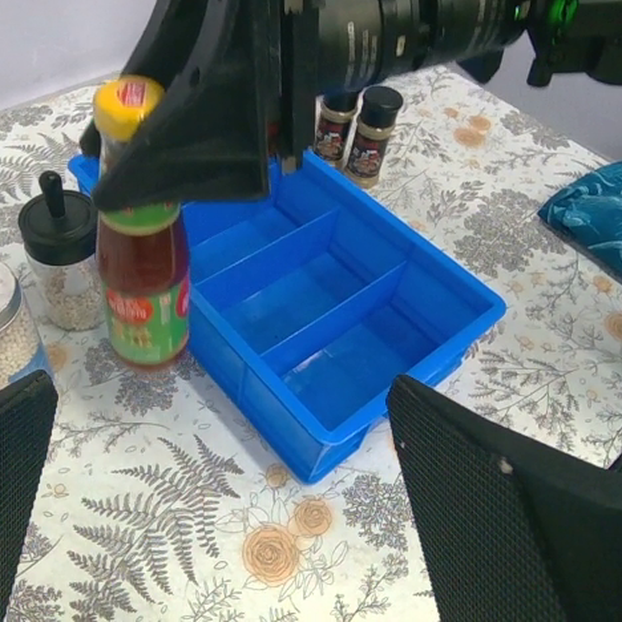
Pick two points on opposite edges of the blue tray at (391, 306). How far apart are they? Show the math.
Physical size ≈ 20.5 cm
Edges: (213, 378), (397, 221)
Size in pixels = √((397 − 213)² + (378 − 221)²) = 242 px
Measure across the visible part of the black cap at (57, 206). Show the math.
Physical size ≈ 6.7 cm
Edges: (57, 174), (57, 265)
Size in pixels = 265 − 174 = 91 px
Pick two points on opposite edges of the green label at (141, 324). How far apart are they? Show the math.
Physical size ≈ 4.8 cm
Edges: (110, 330), (187, 316)
Size in pixels = √((187 − 110)² + (330 − 316)²) = 78 px
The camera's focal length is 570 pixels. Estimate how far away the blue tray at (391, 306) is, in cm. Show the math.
Depth = focal length × physical size ÷ size in pixels = 570 × 20.5 ÷ 242 = 48.3 cm
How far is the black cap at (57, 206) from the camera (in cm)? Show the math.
Depth = focal length × physical size ÷ size in pixels = 570 × 6.7 ÷ 91 = 42.0 cm
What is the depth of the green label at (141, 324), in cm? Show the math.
Depth = focal length × physical size ÷ size in pixels = 570 × 4.8 ÷ 78 = 35.1 cm
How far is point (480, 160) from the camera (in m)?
0.690
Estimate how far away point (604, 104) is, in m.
0.742
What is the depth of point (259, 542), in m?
0.403
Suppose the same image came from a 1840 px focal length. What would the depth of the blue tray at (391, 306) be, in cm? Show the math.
Depth = focal length × physical size ÷ size in pixels = 1840 × 20.5 ÷ 242 = 155.9 cm
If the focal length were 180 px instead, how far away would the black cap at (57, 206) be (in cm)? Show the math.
Depth = focal length × physical size ÷ size in pixels = 180 × 6.7 ÷ 91 = 13.3 cm
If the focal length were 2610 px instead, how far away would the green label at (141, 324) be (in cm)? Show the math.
Depth = focal length × physical size ÷ size in pixels = 2610 × 4.8 ÷ 78 = 160.6 cm
